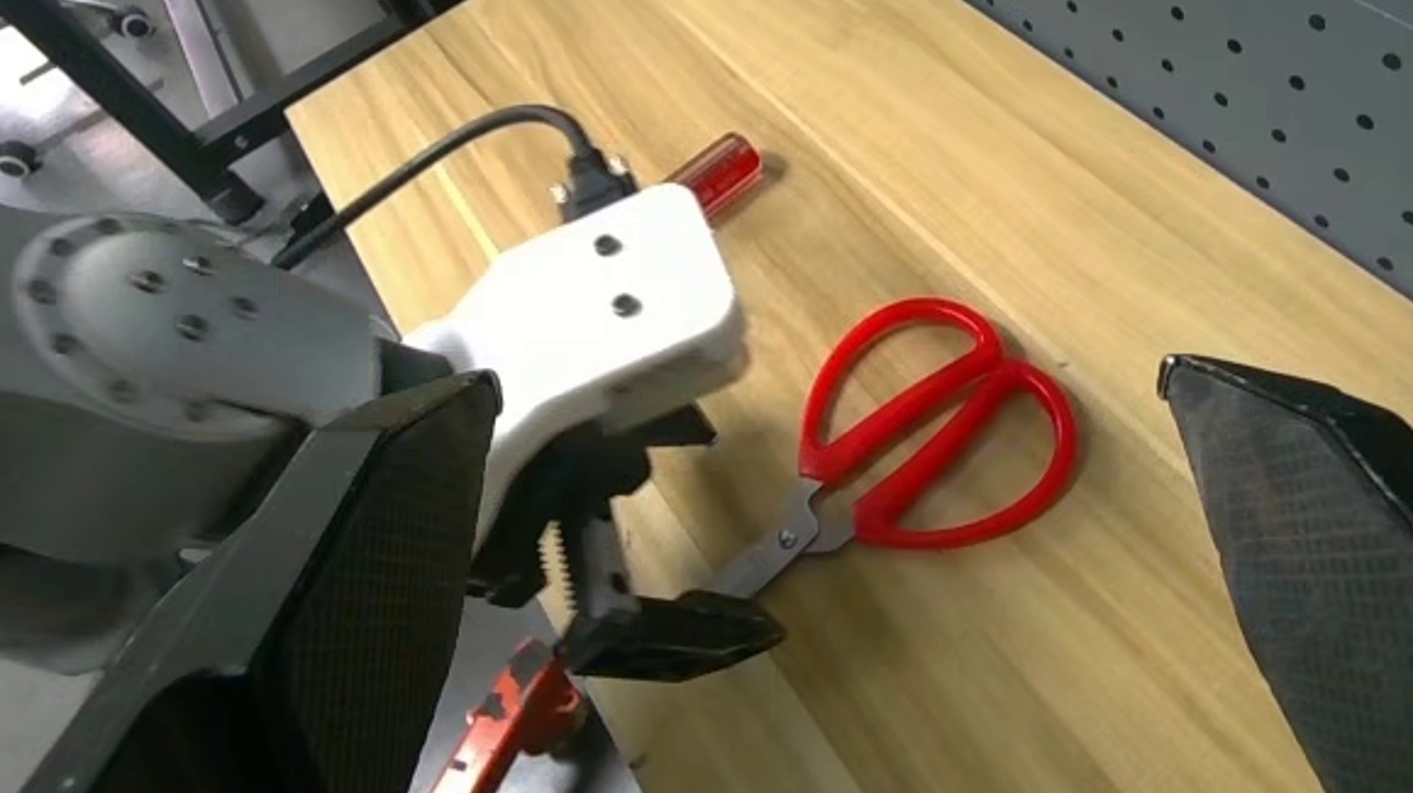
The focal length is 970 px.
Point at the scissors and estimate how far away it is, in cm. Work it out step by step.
Pixel: (984, 374)
Opposite edges: (801, 429), (1005, 533)
Span in pixels = sqrt((1005 - 801)^2 + (533 - 429)^2) = 229 px
Real span: about 7.5 cm
Distance from the camera = focal length * real span / span in pixels = 970 * 7.5 / 229 = 31.8 cm
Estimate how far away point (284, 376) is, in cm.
19.2
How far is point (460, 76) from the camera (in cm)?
50.2
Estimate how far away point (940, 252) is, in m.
0.366
